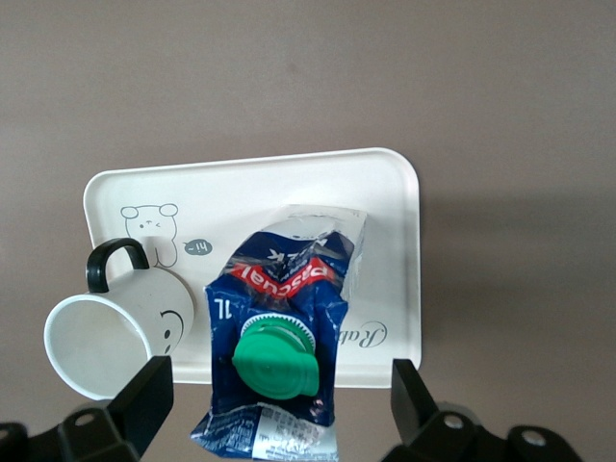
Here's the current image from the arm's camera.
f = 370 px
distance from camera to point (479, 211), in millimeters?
Maybe 304 mm.

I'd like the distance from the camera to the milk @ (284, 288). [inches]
Around 6.5 in.

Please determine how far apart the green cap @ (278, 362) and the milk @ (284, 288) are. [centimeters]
I get 3.6 cm.

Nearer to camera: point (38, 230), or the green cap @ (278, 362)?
Pretty sure it's the green cap @ (278, 362).

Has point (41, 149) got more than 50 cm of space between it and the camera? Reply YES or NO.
NO

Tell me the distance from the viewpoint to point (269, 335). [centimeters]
13.7 cm or so.

